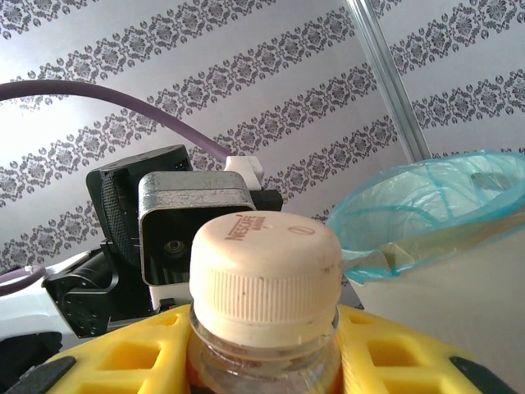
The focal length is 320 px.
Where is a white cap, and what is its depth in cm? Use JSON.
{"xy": [265, 268], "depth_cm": 5.8}
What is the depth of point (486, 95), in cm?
57.6
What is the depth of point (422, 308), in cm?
35.1
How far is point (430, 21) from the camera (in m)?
0.604
